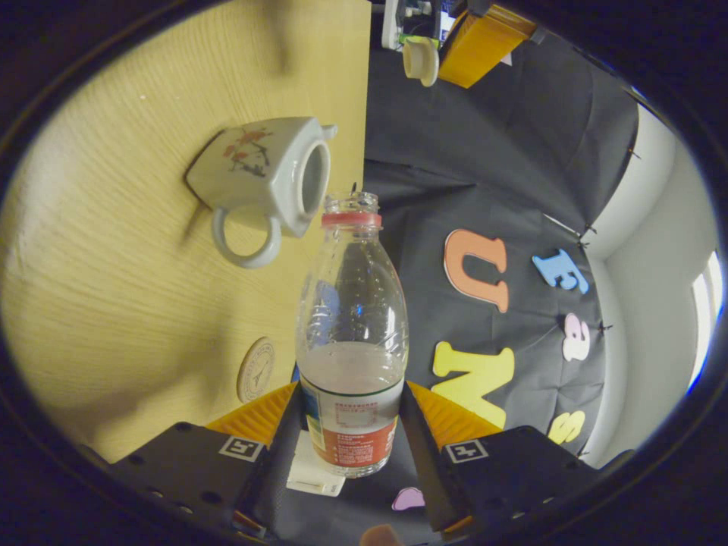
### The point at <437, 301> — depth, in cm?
63.0 cm

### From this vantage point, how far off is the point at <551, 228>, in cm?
87.5 cm

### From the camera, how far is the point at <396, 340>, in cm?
11.0 cm

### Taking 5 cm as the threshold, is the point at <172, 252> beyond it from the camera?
yes

